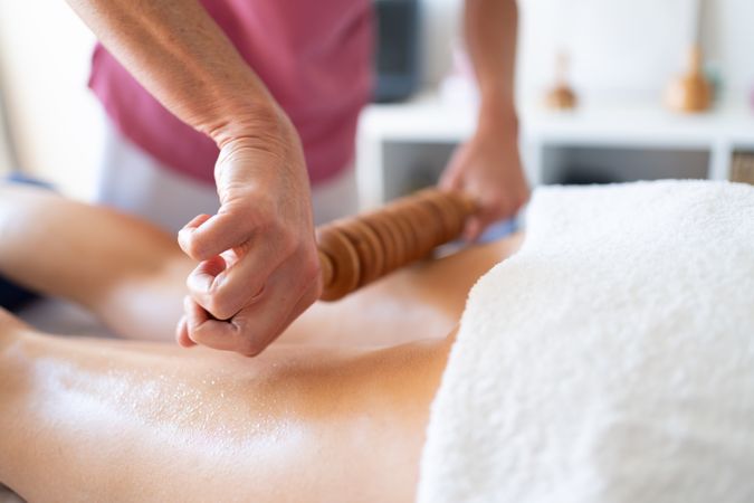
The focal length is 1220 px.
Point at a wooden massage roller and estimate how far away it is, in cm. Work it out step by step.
Position in the image: (388, 238)
Opposite edges: (322, 271), (471, 199)
Span in the image = sqrt((471 - 322)**2 + (271 - 199)**2) = 165 px
Real span ~ 15.0 cm
Distance from the camera = focal length * real span / span in the image = 1220 * 15.0 / 165 = 110.9 cm
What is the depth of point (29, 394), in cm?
96.4
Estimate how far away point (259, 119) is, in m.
0.916
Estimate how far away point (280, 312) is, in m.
0.875
